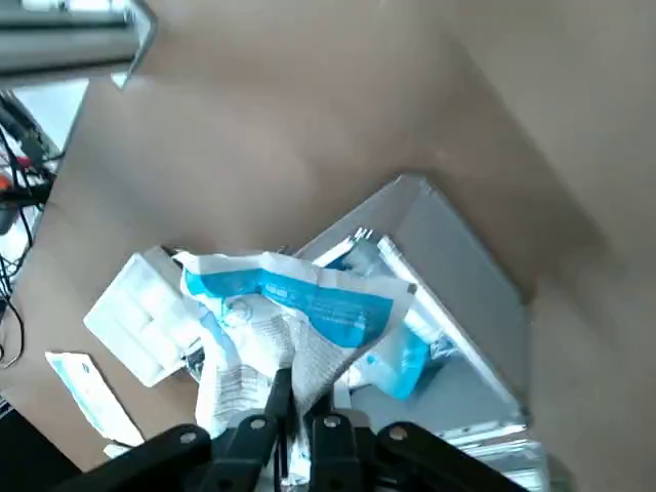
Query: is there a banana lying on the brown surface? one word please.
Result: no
Query: dist the spot at (152, 335) to the crumpled blue-white packet at pixel (289, 316) in mm? No need to be exact. Answer in a sentence.
Result: It comes to 508 mm.
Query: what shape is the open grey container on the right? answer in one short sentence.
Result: it's a rectangular box shape.
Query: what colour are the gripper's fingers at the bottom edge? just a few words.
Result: they're black
